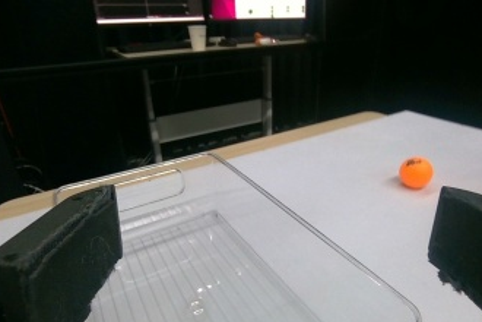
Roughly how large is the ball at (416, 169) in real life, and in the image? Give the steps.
True size ≈ 4.4 cm
Edge pixels: (416, 155), (416, 189)
Size in the image = 189 − 155 = 34 px
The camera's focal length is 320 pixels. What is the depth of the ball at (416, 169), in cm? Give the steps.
Depth = focal length × true size ÷ size in the image = 320 × 4.4 ÷ 34 = 41.4 cm
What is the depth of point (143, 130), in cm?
174.7
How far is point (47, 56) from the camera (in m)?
1.182
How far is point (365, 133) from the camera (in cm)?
60.8
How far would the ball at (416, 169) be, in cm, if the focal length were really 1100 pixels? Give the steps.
Depth = focal length × true size ÷ size in the image = 1100 × 4.4 ÷ 34 = 142.4 cm
